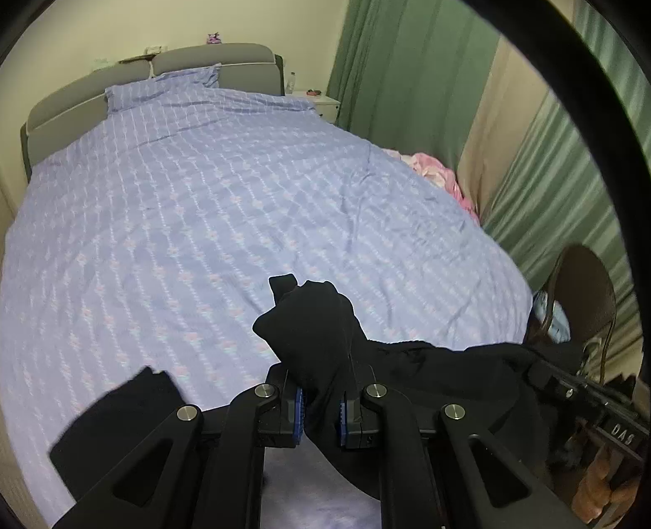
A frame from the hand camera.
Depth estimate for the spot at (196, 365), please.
approx. 38.5 cm
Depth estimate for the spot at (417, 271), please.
approx. 65.2 cm
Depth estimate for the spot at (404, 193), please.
approx. 89.2 cm
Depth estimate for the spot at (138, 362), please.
approx. 34.9 cm
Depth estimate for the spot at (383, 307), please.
approx. 55.4 cm
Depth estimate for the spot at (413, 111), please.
approx. 146.6 cm
